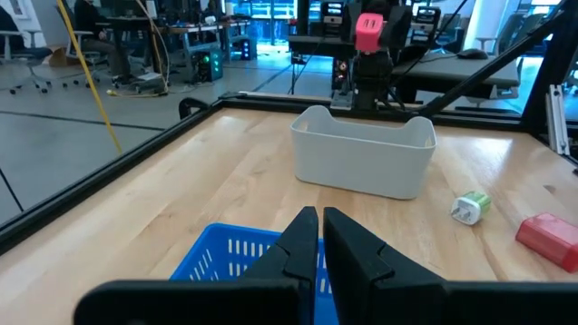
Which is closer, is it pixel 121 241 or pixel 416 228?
pixel 121 241

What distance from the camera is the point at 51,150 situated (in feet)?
7.705

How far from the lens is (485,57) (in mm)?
1170

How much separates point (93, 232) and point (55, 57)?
4.913 metres

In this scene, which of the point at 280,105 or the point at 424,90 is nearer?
the point at 280,105

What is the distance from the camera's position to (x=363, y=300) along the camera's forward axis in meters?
0.064

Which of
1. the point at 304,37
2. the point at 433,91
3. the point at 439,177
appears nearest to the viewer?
the point at 439,177

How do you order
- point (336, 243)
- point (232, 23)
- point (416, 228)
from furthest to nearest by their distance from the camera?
point (232, 23) → point (416, 228) → point (336, 243)

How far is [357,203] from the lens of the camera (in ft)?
1.322

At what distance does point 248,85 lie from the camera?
354.6 centimetres

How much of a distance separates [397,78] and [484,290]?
105.0 cm

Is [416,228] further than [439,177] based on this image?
No

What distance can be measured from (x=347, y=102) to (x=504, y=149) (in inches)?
14.36

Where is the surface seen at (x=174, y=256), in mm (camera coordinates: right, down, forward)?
(-122, 101, 313)

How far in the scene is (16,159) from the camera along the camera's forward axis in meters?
2.194

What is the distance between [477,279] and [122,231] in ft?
1.282

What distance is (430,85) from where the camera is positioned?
0.968 meters

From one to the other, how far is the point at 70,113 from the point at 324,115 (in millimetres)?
3645

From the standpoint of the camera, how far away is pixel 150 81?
3624mm

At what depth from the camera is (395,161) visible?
384 millimetres

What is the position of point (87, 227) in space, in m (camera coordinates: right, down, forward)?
(-0.243, 0.078, 0.352)

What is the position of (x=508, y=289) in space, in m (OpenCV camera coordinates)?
(0.026, 0.015, 0.035)

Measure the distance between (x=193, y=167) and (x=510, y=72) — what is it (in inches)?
36.50
